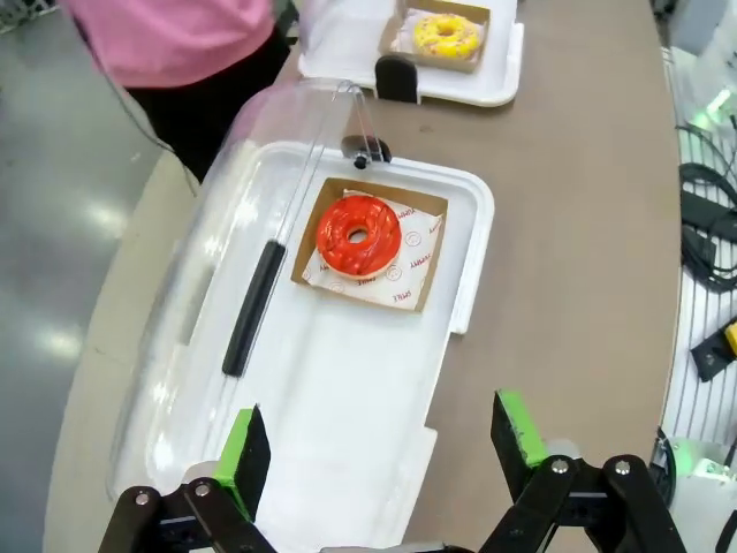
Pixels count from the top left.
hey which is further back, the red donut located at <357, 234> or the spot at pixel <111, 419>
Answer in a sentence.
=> Of the red donut located at <357, 234> and the spot at pixel <111, 419>, the more distant from the viewpoint is the spot at pixel <111, 419>.
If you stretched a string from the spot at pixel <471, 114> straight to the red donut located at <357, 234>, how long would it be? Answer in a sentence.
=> The red donut located at <357, 234> lies at a distance from the spot at pixel <471, 114> of about 22.6 centimetres.
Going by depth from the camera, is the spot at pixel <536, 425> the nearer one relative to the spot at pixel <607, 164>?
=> yep
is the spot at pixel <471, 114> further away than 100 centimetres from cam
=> nope
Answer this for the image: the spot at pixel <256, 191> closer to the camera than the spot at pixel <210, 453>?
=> nope
